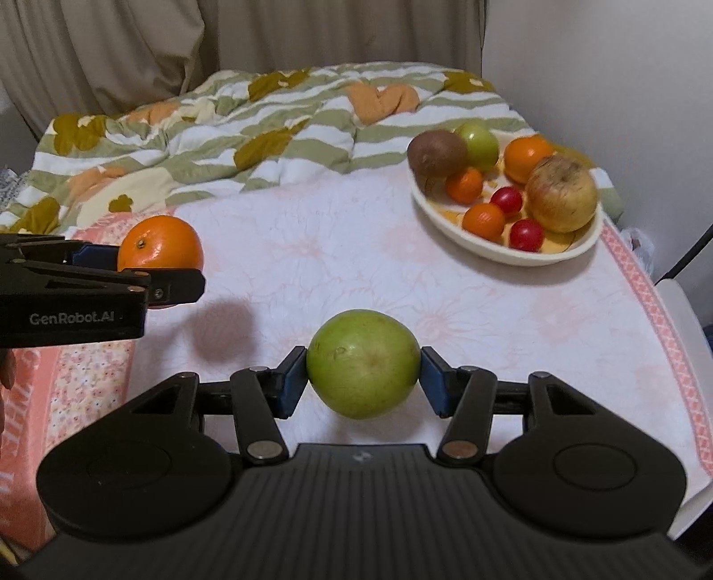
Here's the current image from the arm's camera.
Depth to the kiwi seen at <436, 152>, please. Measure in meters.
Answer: 0.270 meters
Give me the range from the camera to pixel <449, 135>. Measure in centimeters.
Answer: 27.7 centimeters
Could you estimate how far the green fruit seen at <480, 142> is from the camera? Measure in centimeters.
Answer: 30.3 centimeters
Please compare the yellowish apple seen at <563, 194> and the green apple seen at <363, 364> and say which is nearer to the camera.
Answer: the green apple
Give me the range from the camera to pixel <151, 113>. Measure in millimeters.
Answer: 845 millimeters
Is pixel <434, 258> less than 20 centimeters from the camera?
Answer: no
